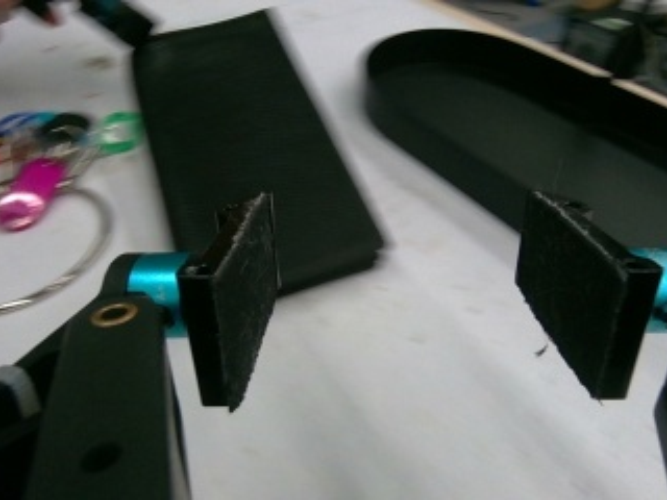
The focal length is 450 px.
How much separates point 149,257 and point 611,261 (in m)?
0.084

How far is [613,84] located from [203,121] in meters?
0.282

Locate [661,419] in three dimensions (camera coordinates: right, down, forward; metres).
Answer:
(0.054, 0.028, 0.070)

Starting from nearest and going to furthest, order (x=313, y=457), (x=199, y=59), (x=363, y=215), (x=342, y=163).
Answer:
(x=313, y=457) → (x=363, y=215) → (x=342, y=163) → (x=199, y=59)

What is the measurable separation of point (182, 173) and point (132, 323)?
191mm

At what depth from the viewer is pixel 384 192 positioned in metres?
0.267

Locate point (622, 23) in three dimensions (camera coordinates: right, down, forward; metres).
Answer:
(0.894, -0.700, 1.334)

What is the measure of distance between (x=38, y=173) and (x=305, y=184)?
0.478 ft

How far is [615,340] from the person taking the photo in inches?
2.88

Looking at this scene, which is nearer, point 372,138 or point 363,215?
point 363,215

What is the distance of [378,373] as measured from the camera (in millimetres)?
185

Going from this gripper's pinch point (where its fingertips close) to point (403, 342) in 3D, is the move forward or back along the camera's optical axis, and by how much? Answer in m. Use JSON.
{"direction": "forward", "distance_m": 0.084}

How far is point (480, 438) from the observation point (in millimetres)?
167

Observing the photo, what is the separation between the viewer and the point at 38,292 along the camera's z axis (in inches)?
8.34

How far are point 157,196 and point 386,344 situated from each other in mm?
156

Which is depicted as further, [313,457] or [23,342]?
[23,342]

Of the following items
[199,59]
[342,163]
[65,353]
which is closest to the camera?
[65,353]

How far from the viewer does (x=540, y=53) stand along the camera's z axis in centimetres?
34.6

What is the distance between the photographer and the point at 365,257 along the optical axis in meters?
0.218

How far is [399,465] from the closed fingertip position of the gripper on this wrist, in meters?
0.086

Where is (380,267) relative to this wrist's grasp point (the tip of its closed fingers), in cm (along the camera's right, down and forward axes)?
(0.8, 0.2, 11.4)

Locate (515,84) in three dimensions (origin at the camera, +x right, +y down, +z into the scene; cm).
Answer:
(15.1, -13.7, 36.4)

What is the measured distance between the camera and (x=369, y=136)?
0.310m

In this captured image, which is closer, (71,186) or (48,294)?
(48,294)

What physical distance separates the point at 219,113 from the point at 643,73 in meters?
1.640

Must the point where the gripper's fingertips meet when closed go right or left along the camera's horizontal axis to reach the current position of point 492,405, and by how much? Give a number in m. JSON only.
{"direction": "right", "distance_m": 0.047}

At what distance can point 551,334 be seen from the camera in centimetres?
9.4
